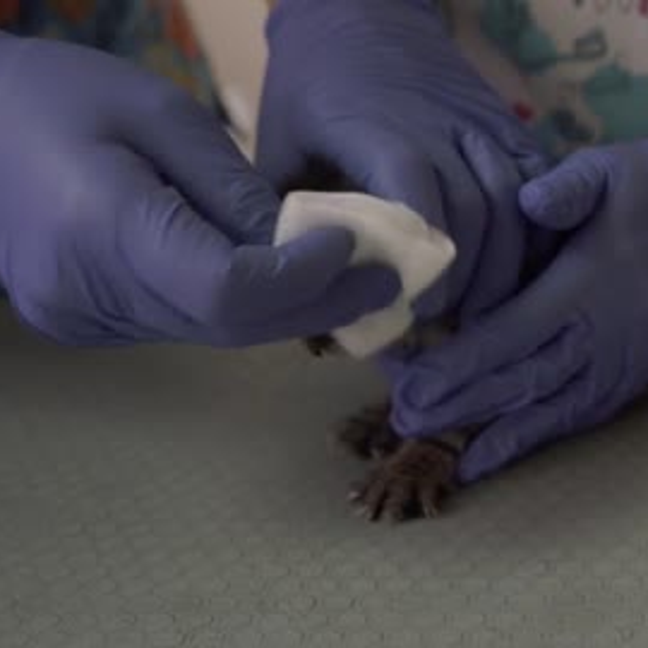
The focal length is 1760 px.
Quick check: width of the white gauze pad? about 5.7 centimeters
Distance from the purple nitrile glove at <610, 284> to the white gauze pad at <375, 246>? about 13.7 centimeters
Distance from camera: which is greater, the purple nitrile glove at <610, 284> or the white gauze pad? the purple nitrile glove
